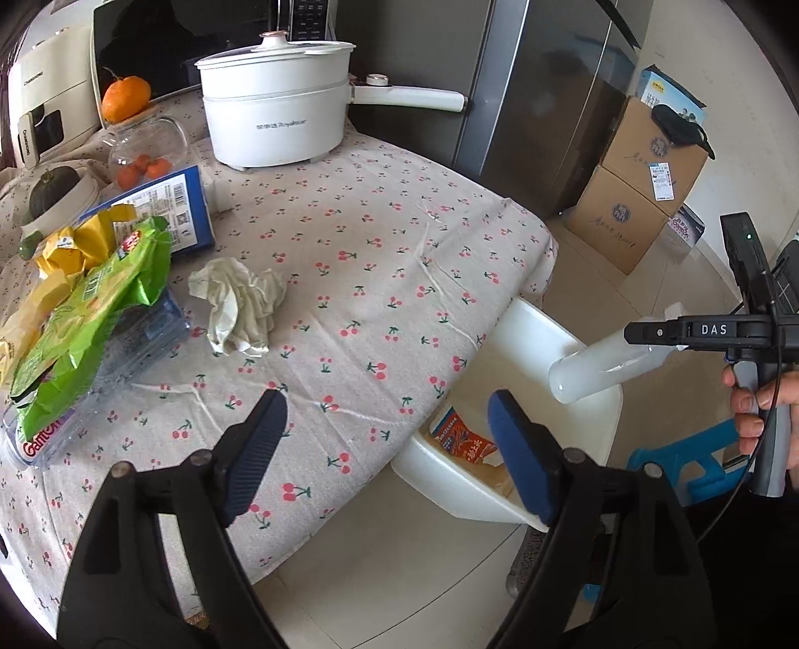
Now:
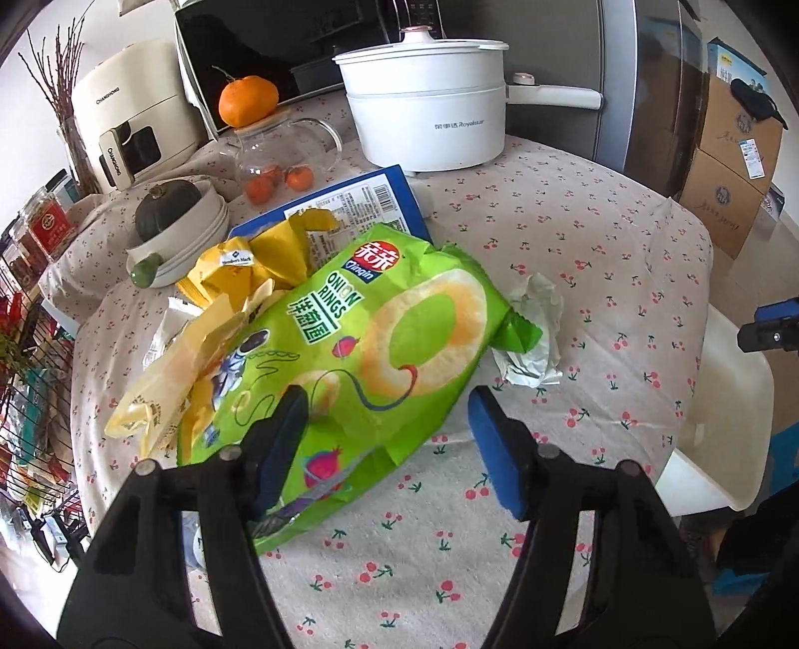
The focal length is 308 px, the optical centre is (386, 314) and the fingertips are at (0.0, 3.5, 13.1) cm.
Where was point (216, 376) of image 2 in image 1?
[43, 325]
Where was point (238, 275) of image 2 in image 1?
[72, 254]
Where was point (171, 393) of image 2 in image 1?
[20, 337]
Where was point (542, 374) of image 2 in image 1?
[232, 345]
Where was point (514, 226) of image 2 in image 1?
[298, 219]
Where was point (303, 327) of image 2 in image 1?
[86, 291]
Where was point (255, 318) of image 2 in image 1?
[76, 286]
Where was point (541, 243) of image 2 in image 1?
[314, 235]
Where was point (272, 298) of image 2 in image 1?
[85, 272]
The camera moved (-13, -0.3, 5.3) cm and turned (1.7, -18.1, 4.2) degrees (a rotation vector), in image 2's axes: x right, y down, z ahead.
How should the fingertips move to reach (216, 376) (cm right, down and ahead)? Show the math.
Match in image 1: (43, 325)
Lens distortion: too large to triangulate
Estimated depth ≈ 15.3 cm
Right of the camera ≈ -9.7 cm
Down from the camera ≈ 3.5 cm
From the fingertips = (right, down, depth) − fingertips = (-9.7, 3.5, 15.3) − (0.0, 3.5, 13.1) = (-9.7, 0.0, 2.2) cm
Is that point where the fingertips would close? no
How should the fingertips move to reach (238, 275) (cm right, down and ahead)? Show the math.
Match in image 1: (72, 254)
Lens distortion: too large to triangulate
Estimated depth ≈ 18.7 cm
Right of the camera ≈ -9.9 cm
Down from the camera ≈ -2.6 cm
From the fingertips = (right, down, depth) − fingertips = (-9.9, -2.6, 18.7) − (0.0, 3.5, 13.1) = (-9.9, -6.1, 5.6) cm
Is that point where the fingertips would close? no
